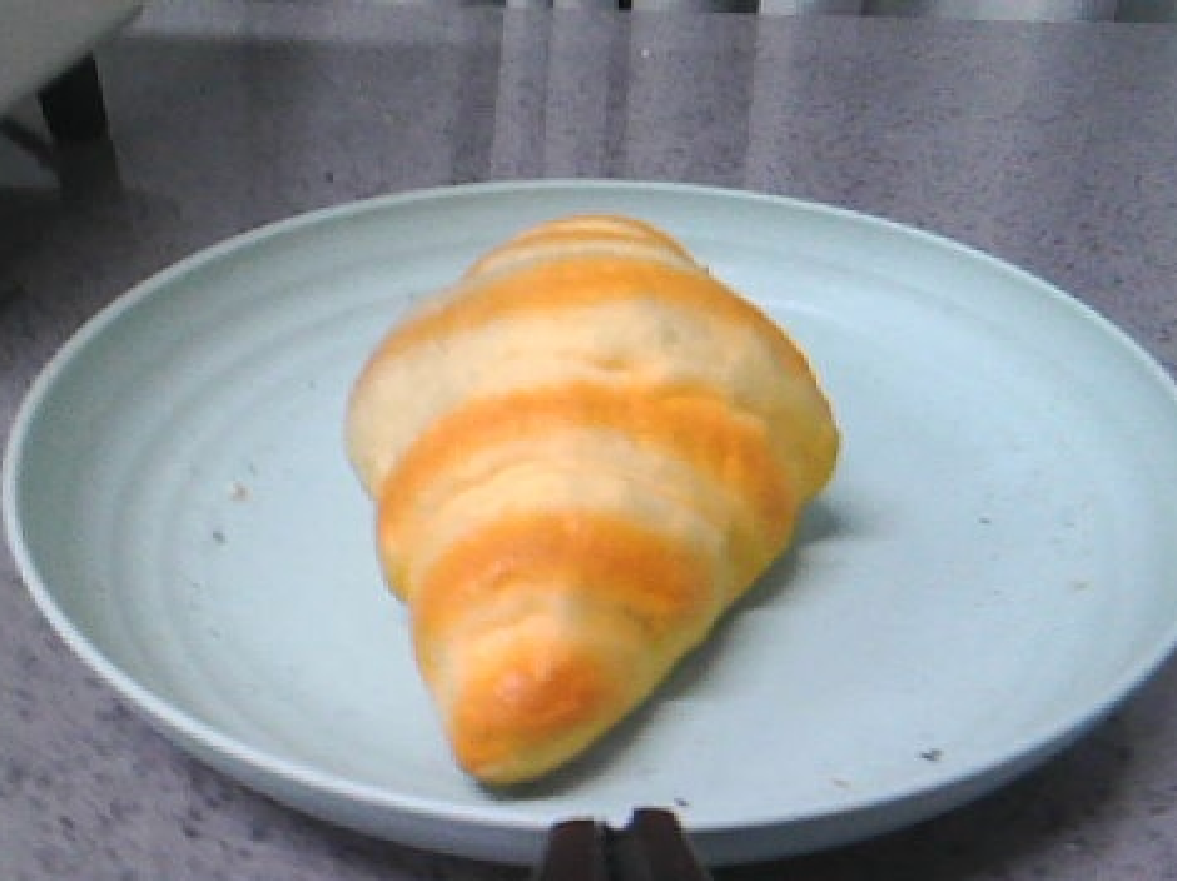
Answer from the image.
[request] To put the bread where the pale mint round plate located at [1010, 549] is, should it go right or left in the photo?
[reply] right
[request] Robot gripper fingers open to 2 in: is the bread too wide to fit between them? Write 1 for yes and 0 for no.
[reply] 1
